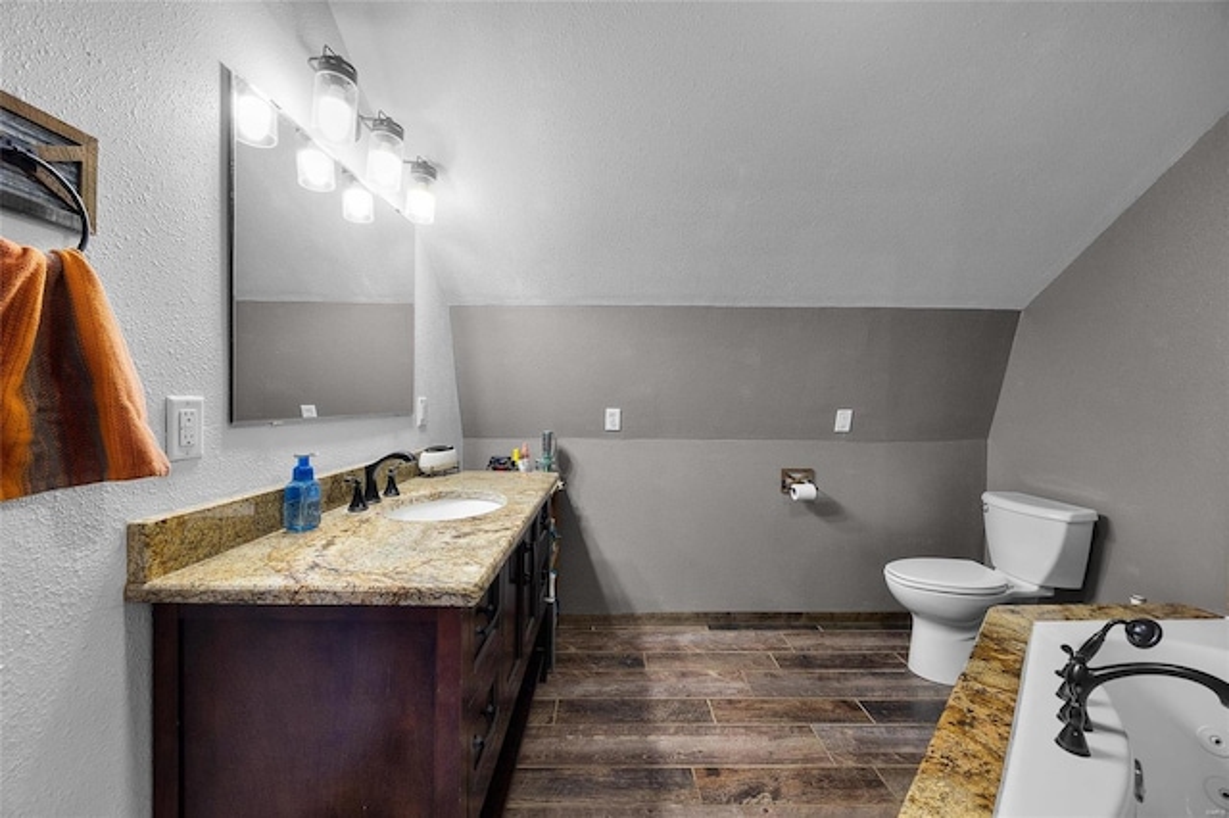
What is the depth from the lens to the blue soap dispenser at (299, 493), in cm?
116.7
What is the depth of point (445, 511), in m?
1.597
